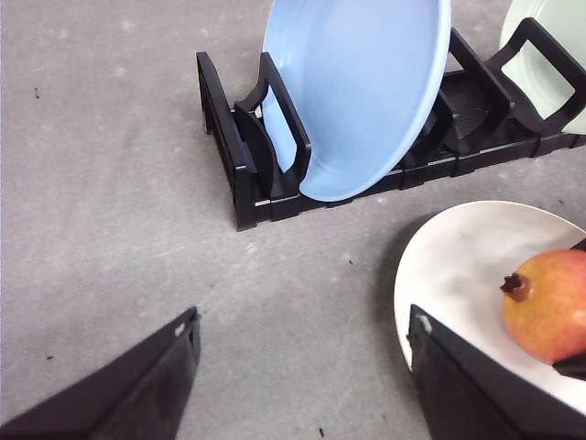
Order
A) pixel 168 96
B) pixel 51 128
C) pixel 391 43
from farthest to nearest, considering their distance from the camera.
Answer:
1. pixel 168 96
2. pixel 51 128
3. pixel 391 43

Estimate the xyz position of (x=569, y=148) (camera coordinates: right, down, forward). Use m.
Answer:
(0.275, -0.073, 0.433)

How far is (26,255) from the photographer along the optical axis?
0.307m

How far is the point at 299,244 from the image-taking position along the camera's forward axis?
0.339m

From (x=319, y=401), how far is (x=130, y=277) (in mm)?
161

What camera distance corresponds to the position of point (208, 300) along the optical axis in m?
0.305

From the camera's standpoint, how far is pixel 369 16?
297 mm

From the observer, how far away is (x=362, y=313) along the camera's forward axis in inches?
12.35

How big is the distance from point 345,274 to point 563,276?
0.146m

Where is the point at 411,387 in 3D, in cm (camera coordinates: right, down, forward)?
(7.4, 11.6, 29.0)

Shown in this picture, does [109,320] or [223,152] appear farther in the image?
[223,152]

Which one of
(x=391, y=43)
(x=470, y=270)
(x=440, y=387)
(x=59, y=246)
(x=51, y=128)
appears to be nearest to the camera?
(x=440, y=387)

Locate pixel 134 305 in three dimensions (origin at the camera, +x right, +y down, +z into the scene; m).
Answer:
(-0.121, 0.061, 0.296)

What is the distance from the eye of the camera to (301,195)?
1.099 ft

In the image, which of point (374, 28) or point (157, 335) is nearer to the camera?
point (157, 335)

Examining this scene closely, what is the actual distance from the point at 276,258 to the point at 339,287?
0.055 metres

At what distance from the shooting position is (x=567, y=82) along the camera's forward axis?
39.7 centimetres

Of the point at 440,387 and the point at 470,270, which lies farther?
the point at 470,270

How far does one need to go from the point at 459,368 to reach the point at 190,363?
68 mm

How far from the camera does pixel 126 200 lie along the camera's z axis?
1.118ft

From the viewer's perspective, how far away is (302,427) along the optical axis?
269 mm

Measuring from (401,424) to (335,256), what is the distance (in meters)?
0.128

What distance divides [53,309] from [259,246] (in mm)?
150
